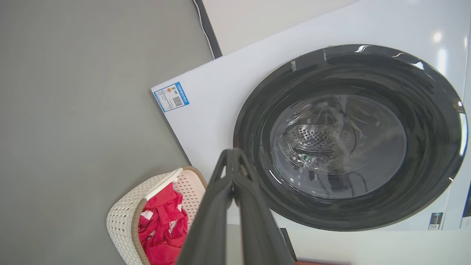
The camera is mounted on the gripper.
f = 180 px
The z-distance from the camera to the laundry basket is 51.7 cm.
The z-distance from the camera to the white washing machine is 41.3 cm.
The z-distance from the camera to the blue-bordered label at (170,96) is 52.3 cm.
In the real scene, the blue-bordered label at (170,96) and the laundry basket at (190,185) are separated by 26.4 cm, point to point.
The blue-bordered label at (170,96) measures 6.5 cm across.
